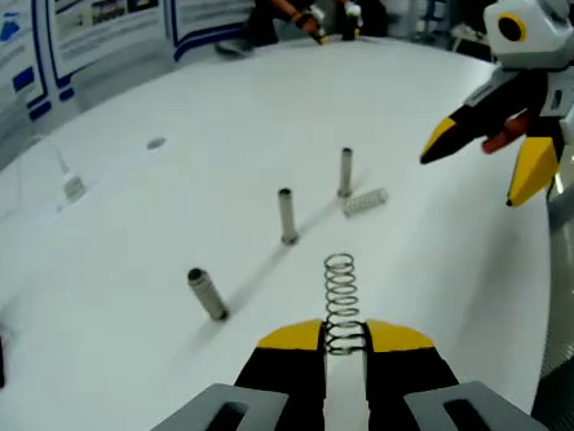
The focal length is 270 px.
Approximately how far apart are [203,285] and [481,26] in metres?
6.38

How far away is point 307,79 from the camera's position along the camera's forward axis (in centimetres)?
65.0

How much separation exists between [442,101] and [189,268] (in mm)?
610

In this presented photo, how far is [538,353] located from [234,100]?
0.65 metres

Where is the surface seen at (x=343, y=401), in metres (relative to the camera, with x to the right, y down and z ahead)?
(0.031, 0.125, 0.150)

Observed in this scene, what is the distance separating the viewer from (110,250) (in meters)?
0.27

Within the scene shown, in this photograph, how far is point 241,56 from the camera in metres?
0.99

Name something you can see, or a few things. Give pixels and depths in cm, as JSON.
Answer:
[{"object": "pins", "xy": [288, 218], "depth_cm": 23.5}]

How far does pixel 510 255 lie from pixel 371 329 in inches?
8.78

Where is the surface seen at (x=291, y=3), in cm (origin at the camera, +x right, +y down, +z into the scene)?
(-3.1, -108.9, 111.8)

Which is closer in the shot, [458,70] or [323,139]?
[323,139]

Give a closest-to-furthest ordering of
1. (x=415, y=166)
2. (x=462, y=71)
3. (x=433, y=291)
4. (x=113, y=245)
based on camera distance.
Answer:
(x=433, y=291) → (x=113, y=245) → (x=415, y=166) → (x=462, y=71)

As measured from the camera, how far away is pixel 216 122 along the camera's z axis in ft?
1.57

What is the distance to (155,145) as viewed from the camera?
433 mm

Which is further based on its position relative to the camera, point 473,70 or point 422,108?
point 473,70

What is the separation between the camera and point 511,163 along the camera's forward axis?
0.33 metres

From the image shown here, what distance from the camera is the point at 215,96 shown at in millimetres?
599

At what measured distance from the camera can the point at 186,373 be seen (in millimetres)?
172
